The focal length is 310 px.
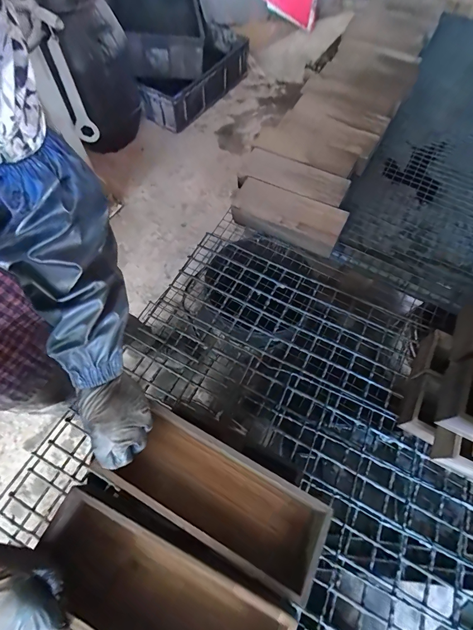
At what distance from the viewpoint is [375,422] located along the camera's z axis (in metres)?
0.617

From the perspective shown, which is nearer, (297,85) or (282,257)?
(282,257)

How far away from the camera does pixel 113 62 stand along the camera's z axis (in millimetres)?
1211

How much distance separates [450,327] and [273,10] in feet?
8.068

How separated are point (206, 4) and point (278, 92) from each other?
0.581m

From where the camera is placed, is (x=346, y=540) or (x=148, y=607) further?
(x=346, y=540)

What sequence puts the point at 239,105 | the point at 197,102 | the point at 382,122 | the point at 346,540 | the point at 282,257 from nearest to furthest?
1. the point at 346,540
2. the point at 282,257
3. the point at 382,122
4. the point at 197,102
5. the point at 239,105

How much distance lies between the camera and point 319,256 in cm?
78.7

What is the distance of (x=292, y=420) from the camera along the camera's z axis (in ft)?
2.020

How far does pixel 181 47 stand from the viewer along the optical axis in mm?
1517

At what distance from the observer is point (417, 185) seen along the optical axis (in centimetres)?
91.9

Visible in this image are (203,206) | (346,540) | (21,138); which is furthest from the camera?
(203,206)

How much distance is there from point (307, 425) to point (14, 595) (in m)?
0.472

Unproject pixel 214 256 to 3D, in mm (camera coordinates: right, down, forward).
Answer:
(-57, -153, 810)

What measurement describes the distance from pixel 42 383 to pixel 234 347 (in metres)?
0.383

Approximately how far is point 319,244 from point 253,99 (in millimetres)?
1446

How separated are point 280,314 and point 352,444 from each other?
1.015ft

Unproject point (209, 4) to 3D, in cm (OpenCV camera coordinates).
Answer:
(-14.8, -169.5, 169.8)

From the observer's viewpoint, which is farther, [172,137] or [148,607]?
[172,137]

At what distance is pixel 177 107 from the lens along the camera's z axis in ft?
4.938

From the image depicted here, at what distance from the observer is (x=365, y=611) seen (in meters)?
0.476

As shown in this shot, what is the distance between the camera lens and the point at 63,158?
274 millimetres

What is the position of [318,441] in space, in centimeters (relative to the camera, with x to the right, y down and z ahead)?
(15.7, 24.3, 59.7)
